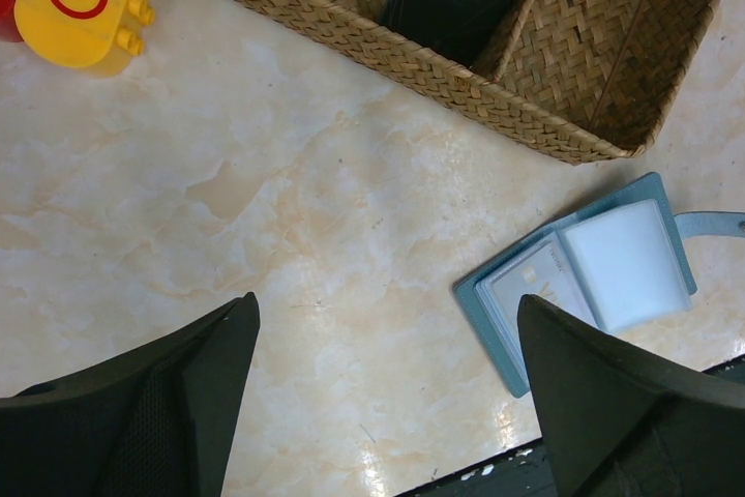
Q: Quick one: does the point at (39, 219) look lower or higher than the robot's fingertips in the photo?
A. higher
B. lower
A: A.
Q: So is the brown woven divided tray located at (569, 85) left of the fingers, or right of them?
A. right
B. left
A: A.
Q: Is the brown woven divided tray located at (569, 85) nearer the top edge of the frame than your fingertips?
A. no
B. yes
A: B.
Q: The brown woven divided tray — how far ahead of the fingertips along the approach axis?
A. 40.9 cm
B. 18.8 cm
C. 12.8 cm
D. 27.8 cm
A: B.
